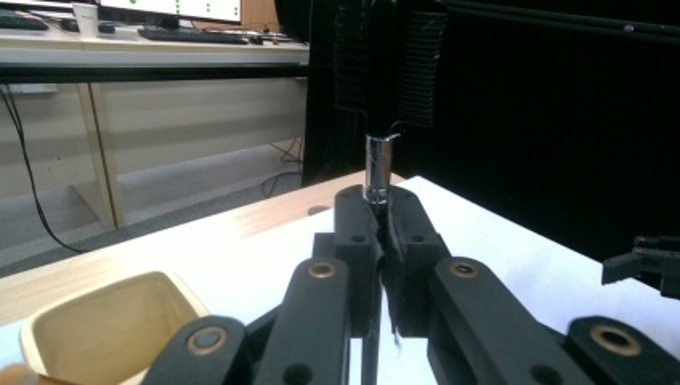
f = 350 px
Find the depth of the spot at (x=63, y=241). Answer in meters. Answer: 1.30 m.
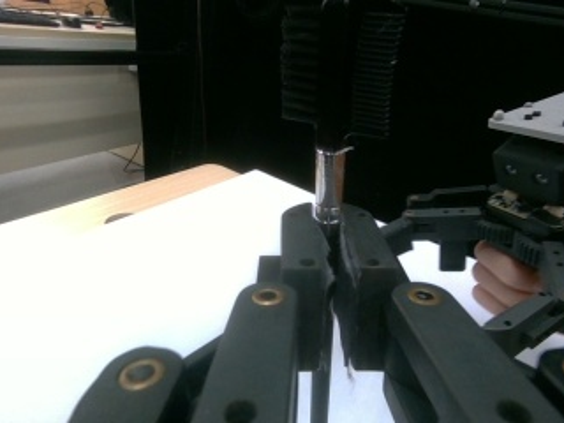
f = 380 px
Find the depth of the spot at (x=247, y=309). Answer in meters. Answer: 0.07 m.
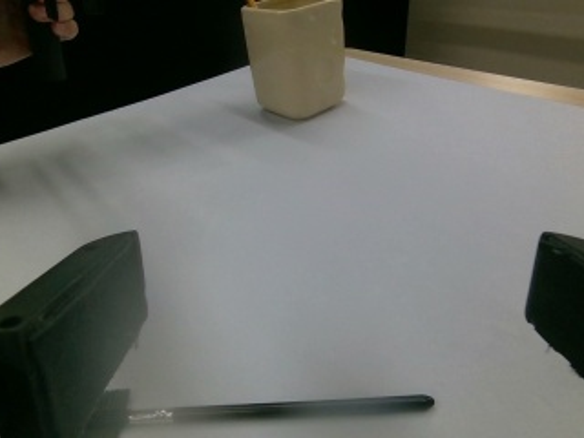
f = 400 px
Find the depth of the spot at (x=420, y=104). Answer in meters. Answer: 0.42 m.
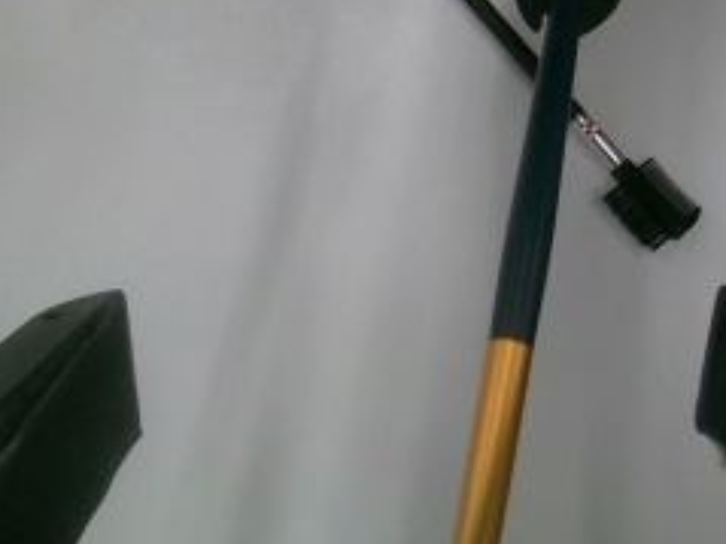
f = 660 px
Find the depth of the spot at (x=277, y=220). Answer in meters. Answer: 0.20 m.
